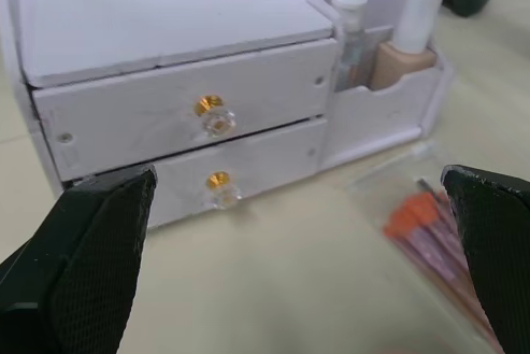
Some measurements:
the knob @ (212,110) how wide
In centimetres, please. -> ~1.5 cm
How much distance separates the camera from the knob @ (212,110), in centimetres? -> ~21.3 cm
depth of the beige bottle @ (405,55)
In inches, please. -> ~11.9 in
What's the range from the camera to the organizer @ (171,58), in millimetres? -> ~192 mm
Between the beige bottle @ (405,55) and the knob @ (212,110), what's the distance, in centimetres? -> ~16.4 cm
